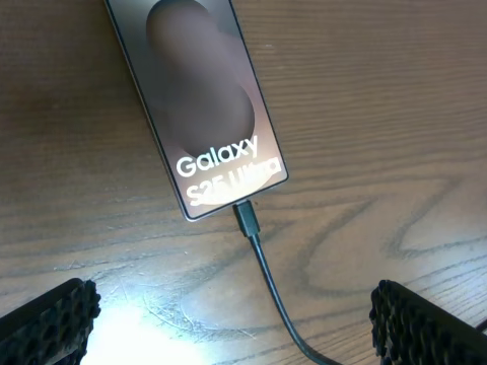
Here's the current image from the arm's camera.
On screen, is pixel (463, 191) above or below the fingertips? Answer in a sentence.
Pixel (463, 191) appears above the fingertips in the image.
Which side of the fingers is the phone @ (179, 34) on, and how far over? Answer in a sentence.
The side-to-side move that centers the gripper on the phone is 0.034 m left.
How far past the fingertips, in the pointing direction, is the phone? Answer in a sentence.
The forward distance from the fingertips along the approach axis to the phone is 0.150 m.
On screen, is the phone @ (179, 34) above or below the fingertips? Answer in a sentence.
In the image, the phone @ (179, 34) is above the fingertips.
